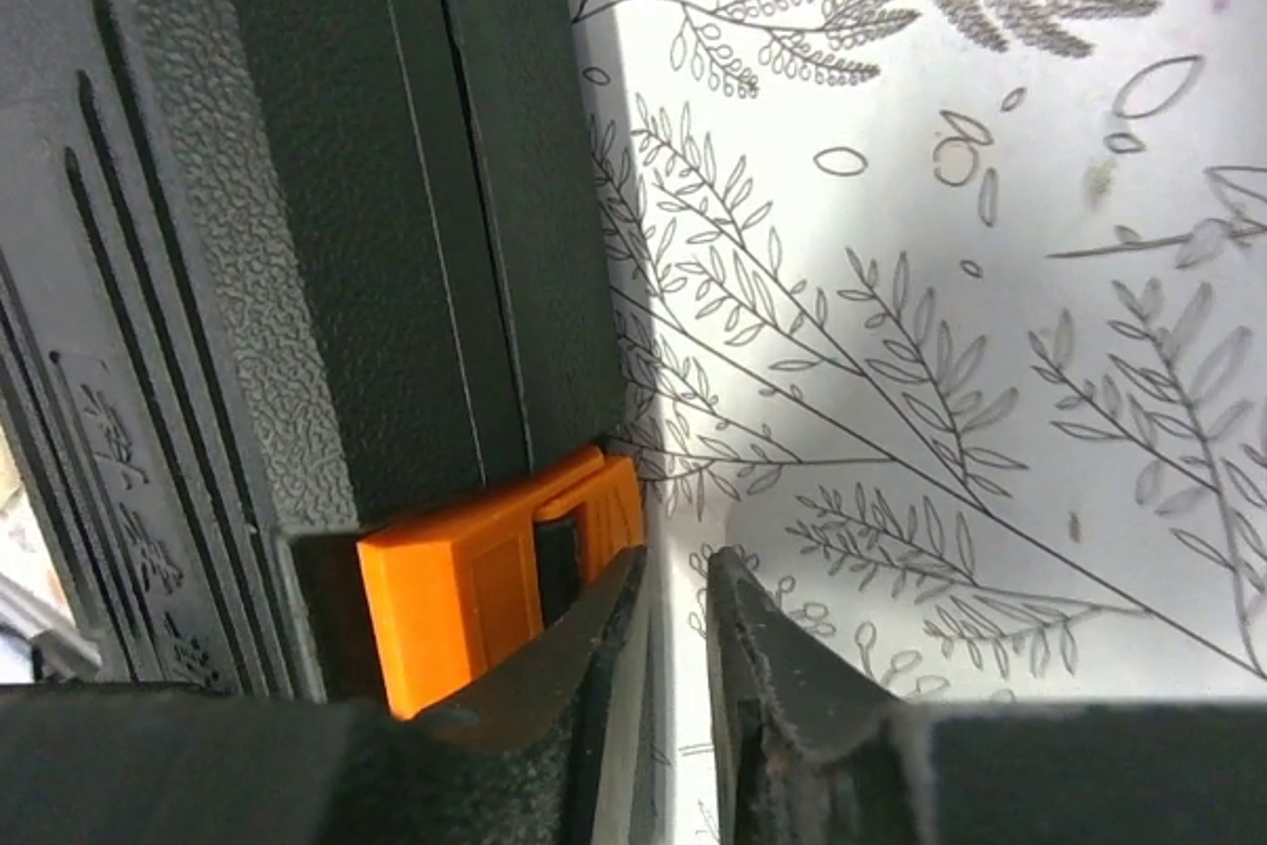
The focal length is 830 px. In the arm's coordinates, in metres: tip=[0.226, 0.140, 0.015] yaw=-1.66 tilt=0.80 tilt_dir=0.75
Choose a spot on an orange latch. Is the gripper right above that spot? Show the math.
Orange latch: pixel (454, 589)
Going straight down, the gripper lands at: (703, 547)
Offset right in the image ~ -0.005 m
Offset up in the image ~ 0.013 m (measured parallel to the ground, though from here the point appears below the landing spot)
Image right, in the arm's axes = (cos(yaw), sin(yaw)) = (cos(-1.66), sin(-1.66)) = (-0.089, -0.996)
Image up, in the arm's axes = (-sin(yaw), cos(yaw)) = (0.996, -0.089)
Move = offset right * image right + offset up * image up = -0.005 * (-0.089, -0.996) + 0.013 * (0.996, -0.089) = (0.013, 0.004) m
Goal = tip + move = (0.226, 0.140) + (0.013, 0.004) = (0.239, 0.144) m
Distance to move = sqrt(0.013**2 + 0.004**2) = 0.014 m
Lined up (within 0.02 m)? 0.014 < 0.02, so yes
